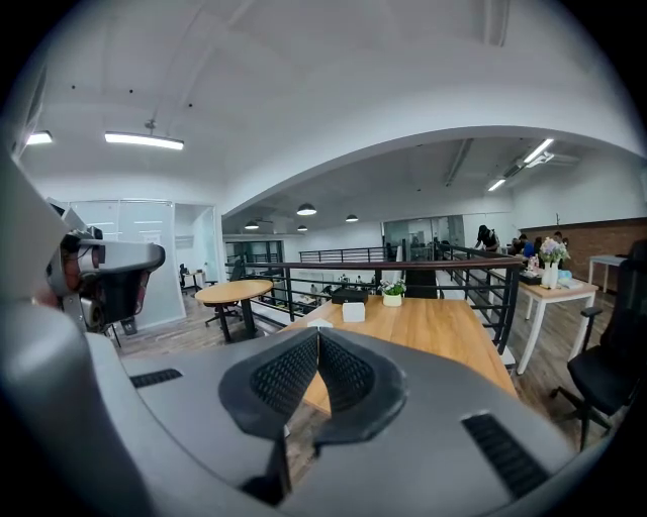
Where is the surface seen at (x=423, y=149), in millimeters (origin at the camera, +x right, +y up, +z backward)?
(2711, 2753, -3148)

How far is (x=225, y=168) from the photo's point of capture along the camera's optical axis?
10.390 feet

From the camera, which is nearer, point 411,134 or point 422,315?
point 422,315

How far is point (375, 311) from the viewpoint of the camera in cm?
92.6

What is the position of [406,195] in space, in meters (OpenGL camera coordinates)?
(3.528, 2.389, -5.572)

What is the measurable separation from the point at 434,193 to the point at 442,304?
6.171 meters

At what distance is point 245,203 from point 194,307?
113.06 inches

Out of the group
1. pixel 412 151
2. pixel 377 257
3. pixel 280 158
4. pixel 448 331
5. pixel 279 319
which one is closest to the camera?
pixel 448 331

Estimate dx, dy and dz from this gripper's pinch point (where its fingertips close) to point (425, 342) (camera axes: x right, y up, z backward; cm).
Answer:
(45.9, -33.5, -42.6)

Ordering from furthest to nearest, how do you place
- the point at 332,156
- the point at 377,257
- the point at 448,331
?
1. the point at 377,257
2. the point at 332,156
3. the point at 448,331

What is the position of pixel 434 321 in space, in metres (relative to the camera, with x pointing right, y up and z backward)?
(0.613, -0.369, -0.676)

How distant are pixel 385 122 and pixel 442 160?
3.996 meters

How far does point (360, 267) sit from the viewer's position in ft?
5.119

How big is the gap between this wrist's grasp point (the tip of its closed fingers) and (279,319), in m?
2.509

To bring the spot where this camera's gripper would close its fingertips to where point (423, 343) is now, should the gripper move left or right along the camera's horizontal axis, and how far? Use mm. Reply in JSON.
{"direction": "right", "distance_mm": 448}

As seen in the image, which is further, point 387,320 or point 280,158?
point 280,158

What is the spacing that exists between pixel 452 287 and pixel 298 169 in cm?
214.4

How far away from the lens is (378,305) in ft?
3.318

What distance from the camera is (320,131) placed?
162.6 centimetres

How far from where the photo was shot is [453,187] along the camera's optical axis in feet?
14.967

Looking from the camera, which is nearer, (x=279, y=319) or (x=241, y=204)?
(x=279, y=319)

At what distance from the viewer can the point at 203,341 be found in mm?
1718

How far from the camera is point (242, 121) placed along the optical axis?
7.222 ft

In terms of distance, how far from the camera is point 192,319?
2.392m

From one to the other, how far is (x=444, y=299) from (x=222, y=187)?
4437 millimetres

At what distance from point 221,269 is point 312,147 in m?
3.153

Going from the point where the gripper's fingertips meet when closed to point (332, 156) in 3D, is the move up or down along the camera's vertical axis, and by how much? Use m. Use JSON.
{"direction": "up", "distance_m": 1.159}
